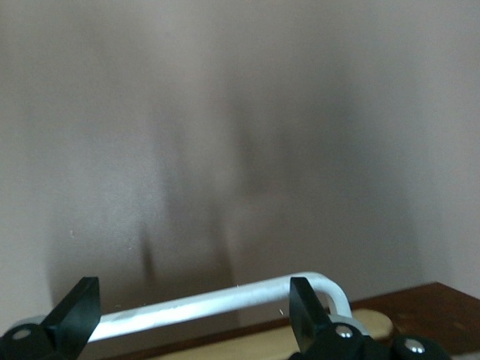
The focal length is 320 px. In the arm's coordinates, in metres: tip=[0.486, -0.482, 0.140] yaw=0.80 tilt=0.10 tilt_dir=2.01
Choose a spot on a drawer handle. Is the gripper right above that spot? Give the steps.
Drawer handle: pixel (213, 304)
Going straight down, the gripper lands at: (199, 229)
Error right in the picture ≈ 0.009 m
Error up in the picture ≈ -0.016 m
Picture right, in the arm's axes = (cos(yaw), sin(yaw)) = (cos(0.80), sin(0.80)) = (0.697, 0.717)
Picture up, in the arm's axes = (-sin(yaw), cos(yaw)) = (-0.717, 0.697)
Move = error right × picture right + error up × picture up = 0.009 × (0.697, 0.717) + (-0.016) × (-0.717, 0.697) = (0.018, -0.005) m
Goal = tip + move = (0.486, -0.482) + (0.018, -0.005) = (0.504, -0.487) m
Length of the move = √(0.018² + (-0.005)²) = 0.019 m
Lined up (within 0.02 m)? 0.019 < 0.02, so yes
